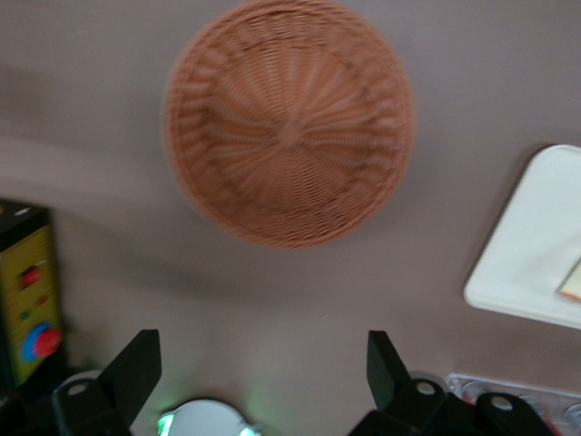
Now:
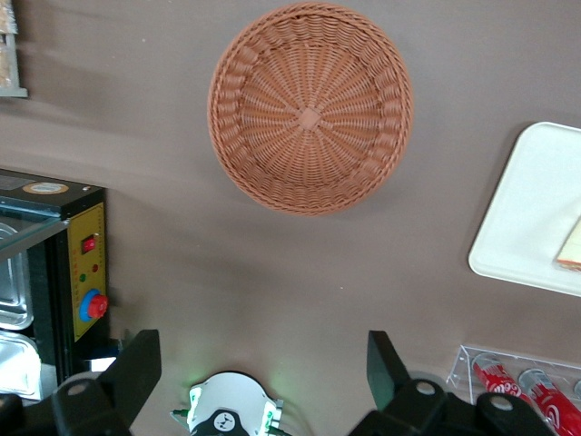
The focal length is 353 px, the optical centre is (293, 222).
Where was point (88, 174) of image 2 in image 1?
[27, 192]
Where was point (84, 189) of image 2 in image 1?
[21, 213]
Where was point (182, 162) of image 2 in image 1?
[140, 180]
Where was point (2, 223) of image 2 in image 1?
out of view
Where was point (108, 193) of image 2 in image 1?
[53, 214]
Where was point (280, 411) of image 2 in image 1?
[259, 434]
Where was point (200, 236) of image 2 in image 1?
[164, 262]
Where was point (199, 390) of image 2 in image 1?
[170, 417]
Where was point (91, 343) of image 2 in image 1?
[43, 379]
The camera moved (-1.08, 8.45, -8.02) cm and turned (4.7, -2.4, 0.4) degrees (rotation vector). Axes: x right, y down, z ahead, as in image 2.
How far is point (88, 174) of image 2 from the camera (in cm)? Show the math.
Same point in image 1: (27, 192)
Lens distortion: small
With the camera's turn undone = (27, 192) rotated by (-4.7, 2.4, -0.4) degrees = (50, 223)
Parallax in y = 223 - 174 = 49 px
Pixels from centre = 223 - 222 = 1 px
Depth = (focal length * move down - pixels from centre * move ahead) / parallax = (353 * 8.45 - 1 * (-8.02)) / 49 = (2982.85 - (-8.02)) / 49 = 2990.87 / 49 = 61.0 cm
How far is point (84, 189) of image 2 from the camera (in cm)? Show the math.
Same point in image 1: (21, 213)
Lens distortion: small
With the camera's turn undone = (21, 213) rotated by (-4.7, 2.4, -0.4) degrees = (44, 244)
Parallax in y = 244 - 189 = 55 px
Pixels from centre = 244 - 222 = 22 px
Depth = (focal length * move down - pixels from centre * move ahead) / parallax = (353 * 8.45 - 22 * (-8.02)) / 55 = (2982.85 - (-176.44)) / 55 = 3159.29 / 55 = 57.4 cm
